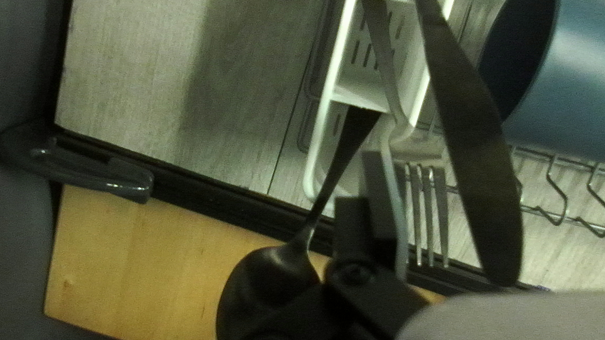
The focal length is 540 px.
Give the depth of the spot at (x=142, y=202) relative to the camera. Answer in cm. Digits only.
37
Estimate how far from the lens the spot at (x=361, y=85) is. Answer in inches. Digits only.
11
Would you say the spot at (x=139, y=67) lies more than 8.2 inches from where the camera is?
Yep.
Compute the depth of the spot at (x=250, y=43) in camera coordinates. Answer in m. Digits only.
0.35
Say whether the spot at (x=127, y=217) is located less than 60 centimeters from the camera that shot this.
Yep.
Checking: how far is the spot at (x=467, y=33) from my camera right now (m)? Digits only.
0.33
